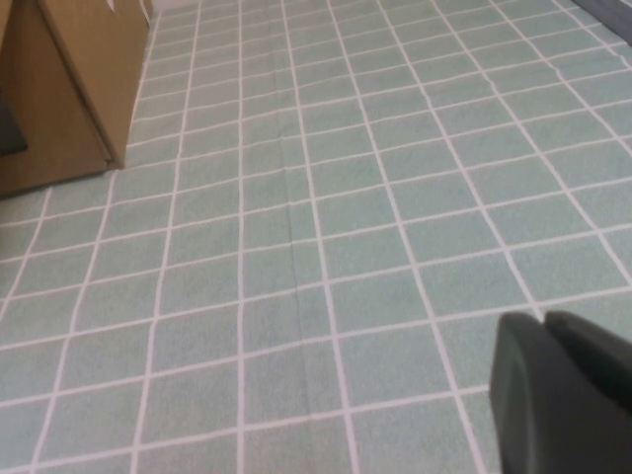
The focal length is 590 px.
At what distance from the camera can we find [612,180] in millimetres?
345

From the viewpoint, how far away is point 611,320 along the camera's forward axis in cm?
27.3

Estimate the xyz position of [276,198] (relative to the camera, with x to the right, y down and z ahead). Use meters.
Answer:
(-0.020, -0.034, 0.391)

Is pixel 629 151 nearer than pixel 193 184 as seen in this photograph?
Yes

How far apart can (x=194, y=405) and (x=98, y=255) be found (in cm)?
14.6

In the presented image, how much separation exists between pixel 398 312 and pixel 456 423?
0.067 meters

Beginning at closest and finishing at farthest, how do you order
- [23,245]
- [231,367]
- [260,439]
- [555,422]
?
[555,422] → [260,439] → [231,367] → [23,245]

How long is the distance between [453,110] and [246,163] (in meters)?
0.155

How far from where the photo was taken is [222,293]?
33.2cm

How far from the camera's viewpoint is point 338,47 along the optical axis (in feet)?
1.800

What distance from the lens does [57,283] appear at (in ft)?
1.200

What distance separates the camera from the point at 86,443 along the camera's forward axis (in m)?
0.275

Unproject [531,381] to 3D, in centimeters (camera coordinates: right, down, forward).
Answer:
(3.1, 1.8, 8.4)

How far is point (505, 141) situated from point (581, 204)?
0.255 ft

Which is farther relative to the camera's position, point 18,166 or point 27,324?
point 18,166

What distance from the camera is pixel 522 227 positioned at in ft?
1.079

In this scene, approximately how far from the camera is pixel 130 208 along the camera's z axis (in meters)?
0.413

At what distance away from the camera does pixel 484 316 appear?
0.944ft

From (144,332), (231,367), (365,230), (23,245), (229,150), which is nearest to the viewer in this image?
(231,367)

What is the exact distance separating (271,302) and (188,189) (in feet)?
0.453

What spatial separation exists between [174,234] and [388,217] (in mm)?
137

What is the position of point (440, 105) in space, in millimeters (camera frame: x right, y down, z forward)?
(99, -107, 441)

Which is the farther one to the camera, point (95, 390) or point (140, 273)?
point (140, 273)
